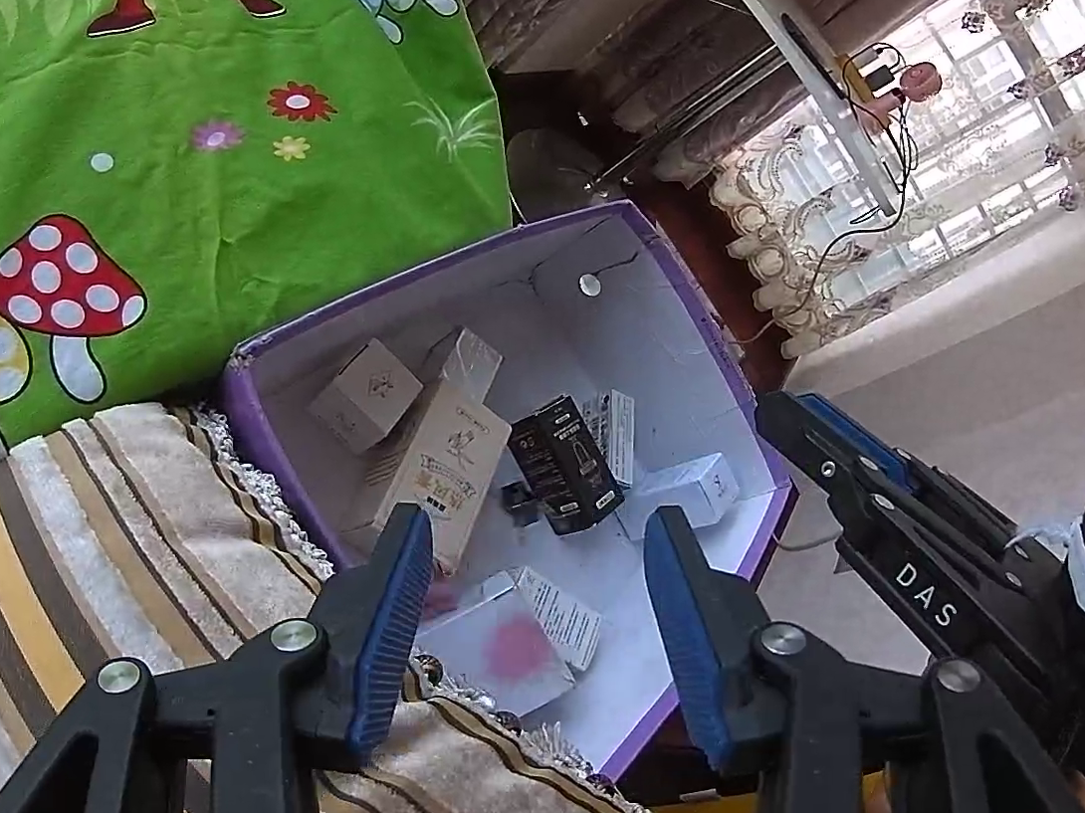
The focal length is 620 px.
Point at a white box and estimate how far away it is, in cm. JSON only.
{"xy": [370, 395], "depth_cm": 31.1}
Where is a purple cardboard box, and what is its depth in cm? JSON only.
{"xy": [641, 332], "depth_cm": 45.2}
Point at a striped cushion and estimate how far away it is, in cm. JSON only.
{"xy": [22, 539], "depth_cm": 10.5}
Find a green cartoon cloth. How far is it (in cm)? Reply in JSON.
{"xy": [115, 72], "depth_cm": 20.7}
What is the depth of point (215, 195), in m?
0.22
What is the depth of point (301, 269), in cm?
24.0
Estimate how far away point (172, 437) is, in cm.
16.9
